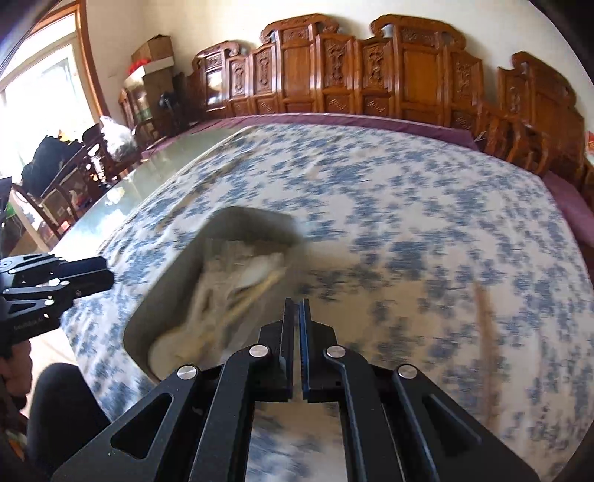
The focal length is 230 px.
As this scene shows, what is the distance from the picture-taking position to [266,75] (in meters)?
1.152

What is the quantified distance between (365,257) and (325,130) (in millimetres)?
466

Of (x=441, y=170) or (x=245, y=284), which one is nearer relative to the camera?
(x=245, y=284)

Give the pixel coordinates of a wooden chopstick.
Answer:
[486,326]

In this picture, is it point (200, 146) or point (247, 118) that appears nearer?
point (200, 146)

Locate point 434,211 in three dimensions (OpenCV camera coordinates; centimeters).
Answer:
(20.9, -5.8, 29.6)

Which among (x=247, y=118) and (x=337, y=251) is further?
(x=247, y=118)

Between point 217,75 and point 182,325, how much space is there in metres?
1.818

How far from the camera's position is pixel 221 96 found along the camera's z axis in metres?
1.374

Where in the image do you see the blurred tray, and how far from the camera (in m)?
(167, 274), 0.217 m

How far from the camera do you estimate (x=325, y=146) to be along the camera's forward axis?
1.618ft

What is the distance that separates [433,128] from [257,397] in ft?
3.986

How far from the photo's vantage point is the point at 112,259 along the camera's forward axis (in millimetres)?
330

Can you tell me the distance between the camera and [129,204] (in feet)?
1.568

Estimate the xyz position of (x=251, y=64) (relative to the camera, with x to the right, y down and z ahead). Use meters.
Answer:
(-0.296, -1.249, 1.141)

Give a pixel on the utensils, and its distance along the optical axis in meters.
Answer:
(238, 282), 0.237 meters

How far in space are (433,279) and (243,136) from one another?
653mm

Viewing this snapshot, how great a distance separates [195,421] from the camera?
53 millimetres

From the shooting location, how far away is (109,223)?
0.437 metres

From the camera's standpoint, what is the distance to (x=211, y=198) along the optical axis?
0.402 m
